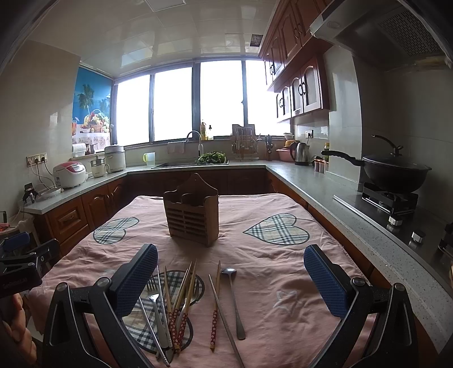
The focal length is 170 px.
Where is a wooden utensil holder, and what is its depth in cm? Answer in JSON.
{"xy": [192, 215], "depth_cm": 45.4}
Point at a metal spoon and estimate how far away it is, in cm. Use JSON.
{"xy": [232, 299], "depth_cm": 28.2}
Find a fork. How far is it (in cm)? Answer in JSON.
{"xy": [155, 299], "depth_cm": 27.0}
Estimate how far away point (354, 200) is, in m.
0.576
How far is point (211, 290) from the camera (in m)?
0.306
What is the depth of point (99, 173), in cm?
141.2
